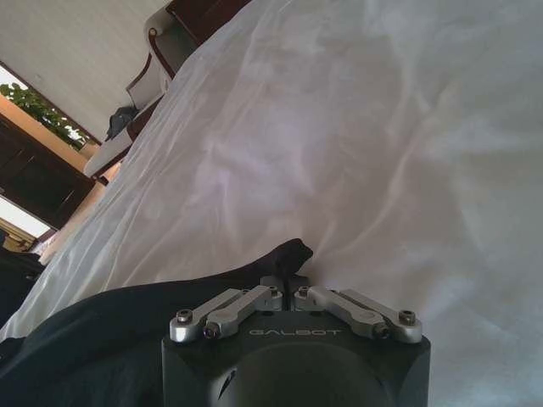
I need to know which is nearer the camera, pixel (x=407, y=47) or pixel (x=69, y=73). Answer: Pixel (x=407, y=47).
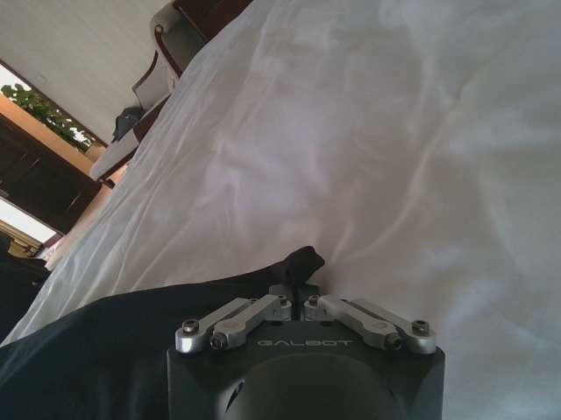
I need to know which is nearer the camera, pixel (x=170, y=79) or pixel (x=18, y=253). Answer: Pixel (x=170, y=79).
